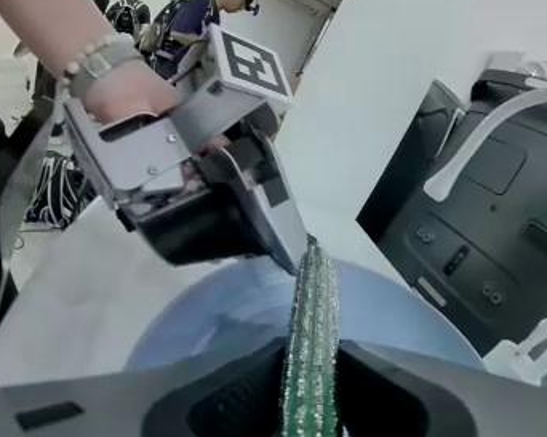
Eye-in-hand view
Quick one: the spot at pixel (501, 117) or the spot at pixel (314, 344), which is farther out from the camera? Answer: the spot at pixel (501, 117)
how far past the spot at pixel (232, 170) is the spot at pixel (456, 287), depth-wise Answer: 30.1 centimetres
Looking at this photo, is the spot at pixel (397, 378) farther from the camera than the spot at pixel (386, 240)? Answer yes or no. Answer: no
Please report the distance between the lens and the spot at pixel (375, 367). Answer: 7.0 centimetres
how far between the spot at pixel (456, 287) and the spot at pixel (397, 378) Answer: 56.9 centimetres
